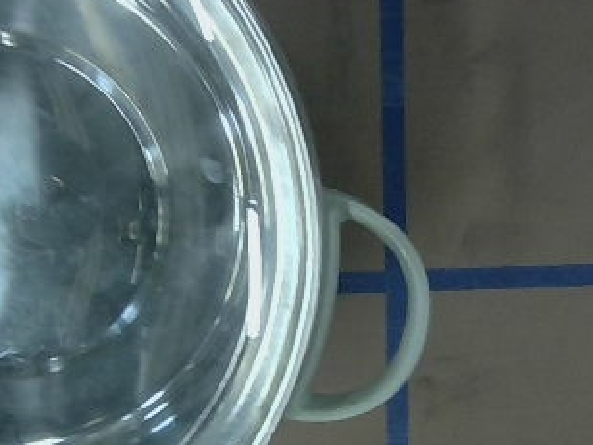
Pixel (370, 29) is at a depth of 0.379 m.
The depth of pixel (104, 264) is 0.341 m.
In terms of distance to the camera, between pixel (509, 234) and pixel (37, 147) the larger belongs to pixel (509, 234).
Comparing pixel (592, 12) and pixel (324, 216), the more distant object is pixel (592, 12).
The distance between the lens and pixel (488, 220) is 0.391 m.
